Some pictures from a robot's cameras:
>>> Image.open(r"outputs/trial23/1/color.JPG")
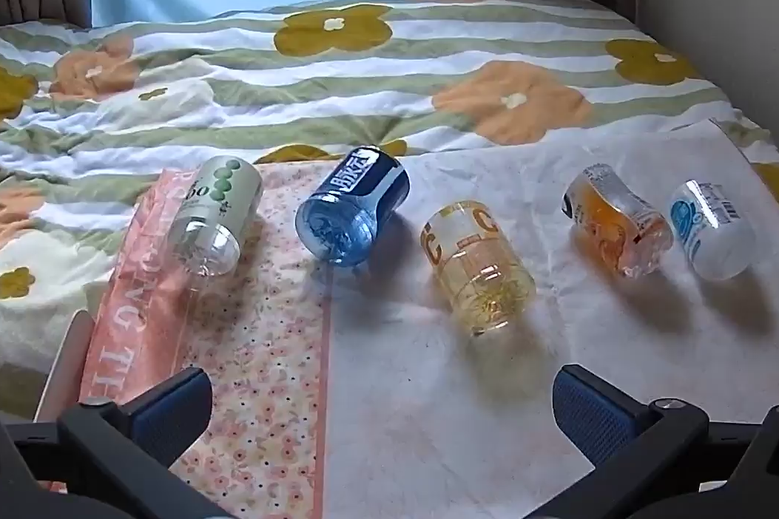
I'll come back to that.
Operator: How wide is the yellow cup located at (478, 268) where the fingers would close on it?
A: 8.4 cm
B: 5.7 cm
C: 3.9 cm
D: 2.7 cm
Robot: B: 5.7 cm
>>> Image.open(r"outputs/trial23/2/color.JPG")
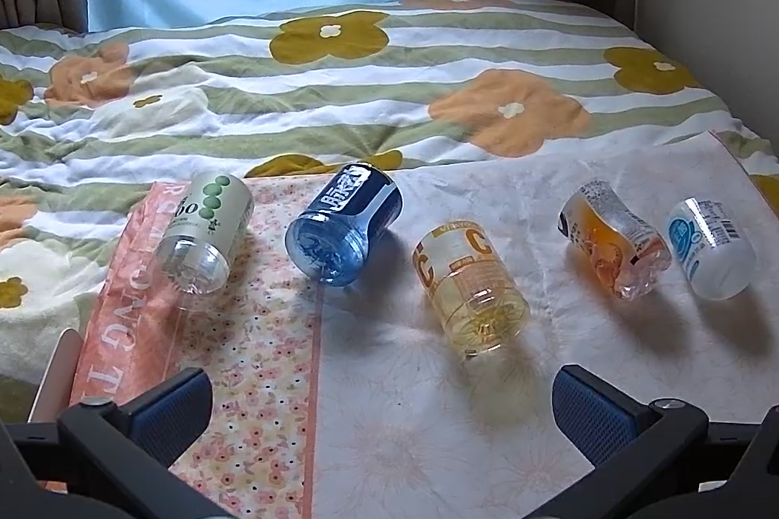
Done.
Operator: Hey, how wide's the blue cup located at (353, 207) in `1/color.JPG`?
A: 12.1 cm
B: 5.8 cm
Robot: B: 5.8 cm
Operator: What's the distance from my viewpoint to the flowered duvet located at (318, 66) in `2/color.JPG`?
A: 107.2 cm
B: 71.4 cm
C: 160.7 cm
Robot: A: 107.2 cm
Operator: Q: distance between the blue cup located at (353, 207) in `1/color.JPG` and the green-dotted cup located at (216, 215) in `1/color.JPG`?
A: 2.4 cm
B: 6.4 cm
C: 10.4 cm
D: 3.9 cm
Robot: C: 10.4 cm
